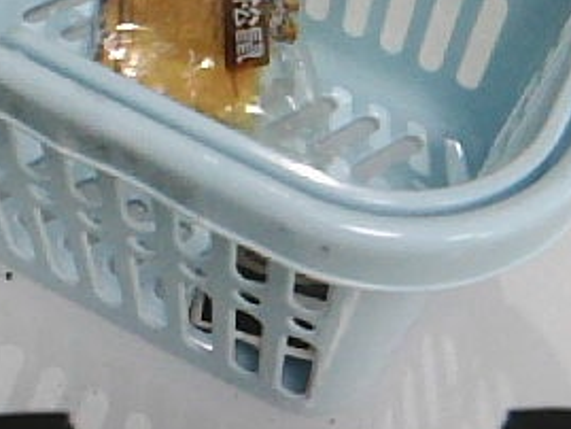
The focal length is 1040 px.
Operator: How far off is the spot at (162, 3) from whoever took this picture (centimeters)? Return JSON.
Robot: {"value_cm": 43.8}
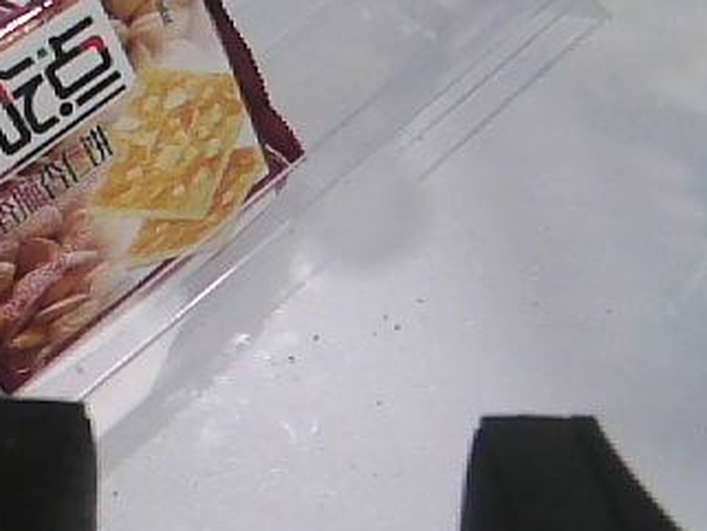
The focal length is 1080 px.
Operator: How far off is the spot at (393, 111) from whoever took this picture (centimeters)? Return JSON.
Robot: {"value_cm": 46.0}
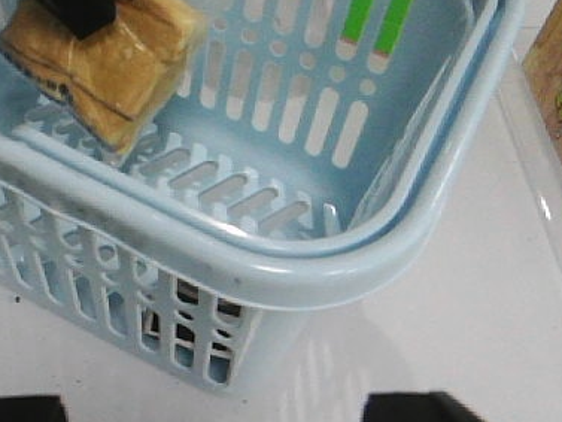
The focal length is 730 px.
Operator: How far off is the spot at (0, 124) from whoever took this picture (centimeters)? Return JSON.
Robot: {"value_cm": 47.9}
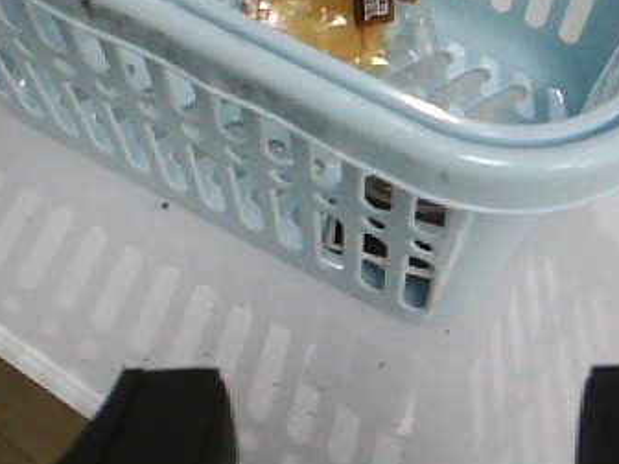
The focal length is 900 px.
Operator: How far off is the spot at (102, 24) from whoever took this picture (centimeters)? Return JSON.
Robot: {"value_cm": 25.3}
